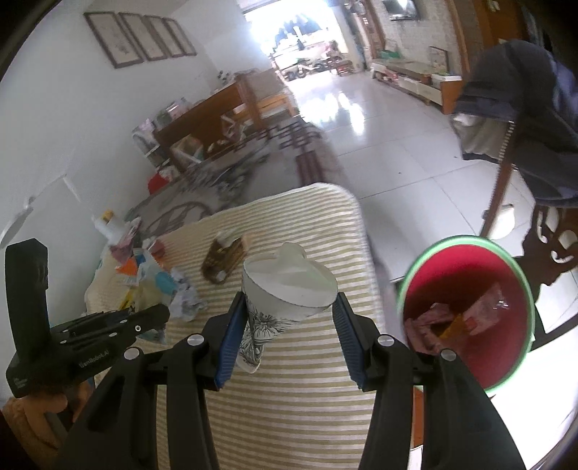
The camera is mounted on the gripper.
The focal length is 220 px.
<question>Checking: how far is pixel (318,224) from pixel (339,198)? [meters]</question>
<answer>approx 0.055 meters</answer>
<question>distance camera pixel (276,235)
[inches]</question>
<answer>Roughly 13.0 inches.</answer>
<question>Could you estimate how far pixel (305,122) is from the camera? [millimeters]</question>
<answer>Pixel (305,122) sits about 562 millimeters away.</answer>
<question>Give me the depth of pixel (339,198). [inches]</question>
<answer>Somewhere near 12.7 inches.</answer>
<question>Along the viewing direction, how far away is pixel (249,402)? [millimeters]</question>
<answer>It's 194 millimeters away.</answer>
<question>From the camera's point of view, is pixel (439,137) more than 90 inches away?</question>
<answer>no</answer>
